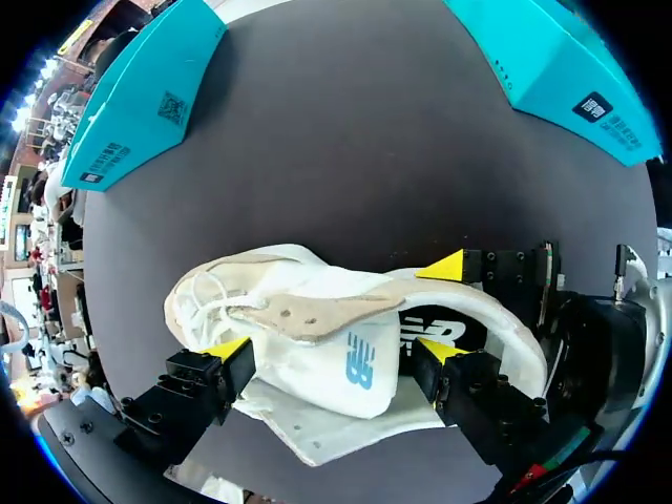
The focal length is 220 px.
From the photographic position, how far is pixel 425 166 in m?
0.169

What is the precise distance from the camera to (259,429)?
21.1 cm

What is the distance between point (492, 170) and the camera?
15.6 cm

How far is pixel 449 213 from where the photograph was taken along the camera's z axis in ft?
0.547

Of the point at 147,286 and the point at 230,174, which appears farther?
the point at 147,286

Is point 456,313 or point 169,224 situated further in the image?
point 169,224

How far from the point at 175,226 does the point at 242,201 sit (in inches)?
4.28

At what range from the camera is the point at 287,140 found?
0.192 m

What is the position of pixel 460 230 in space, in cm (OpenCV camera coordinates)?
(10.6, -2.2, 16.5)

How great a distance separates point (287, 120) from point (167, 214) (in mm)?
193

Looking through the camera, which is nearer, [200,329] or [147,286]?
[200,329]

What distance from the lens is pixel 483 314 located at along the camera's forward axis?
0.089 meters

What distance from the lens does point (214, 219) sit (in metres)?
0.210

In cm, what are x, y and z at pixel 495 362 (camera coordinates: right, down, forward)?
(6.3, 4.1, 6.3)

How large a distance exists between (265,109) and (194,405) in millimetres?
259

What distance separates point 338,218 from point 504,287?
13.8 centimetres

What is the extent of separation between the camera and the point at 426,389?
3.30 inches

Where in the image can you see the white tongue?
(315, 368)
